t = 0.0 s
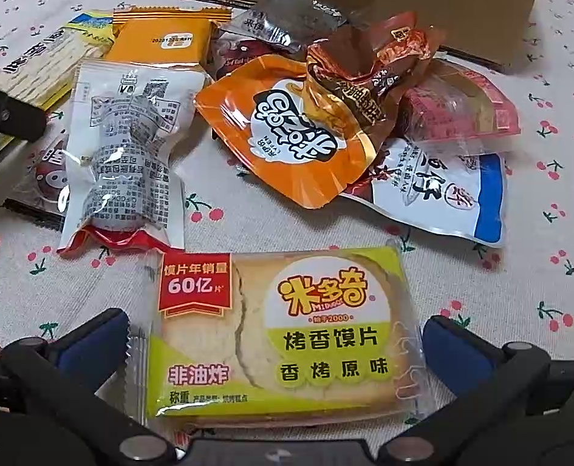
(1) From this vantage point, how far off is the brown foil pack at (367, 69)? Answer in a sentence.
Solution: The brown foil pack at (367, 69) appears at a camera distance of 20.6 cm.
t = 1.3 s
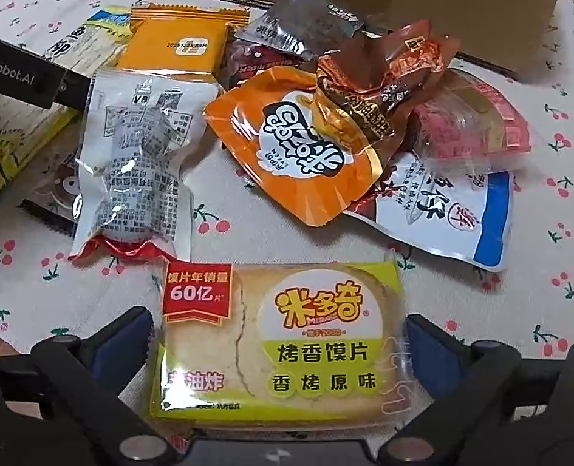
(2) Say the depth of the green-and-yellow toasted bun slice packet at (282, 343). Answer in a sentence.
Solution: Seen from the camera, the green-and-yellow toasted bun slice packet at (282, 343) lies at a depth of 14.0 cm.
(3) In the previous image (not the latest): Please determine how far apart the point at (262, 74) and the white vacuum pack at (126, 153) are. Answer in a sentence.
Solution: Between the point at (262, 74) and the white vacuum pack at (126, 153), the distance is 7.1 cm.
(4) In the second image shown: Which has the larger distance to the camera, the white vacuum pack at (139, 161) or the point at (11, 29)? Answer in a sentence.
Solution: Of the white vacuum pack at (139, 161) and the point at (11, 29), the more distant from the viewpoint is the point at (11, 29).
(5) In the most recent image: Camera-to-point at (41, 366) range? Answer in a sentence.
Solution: The camera is separated from the point at (41, 366) by 7.7 cm.
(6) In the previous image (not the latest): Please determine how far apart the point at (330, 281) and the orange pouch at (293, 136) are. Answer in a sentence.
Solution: distance from the point at (330, 281) to the orange pouch at (293, 136) is roughly 7.7 cm
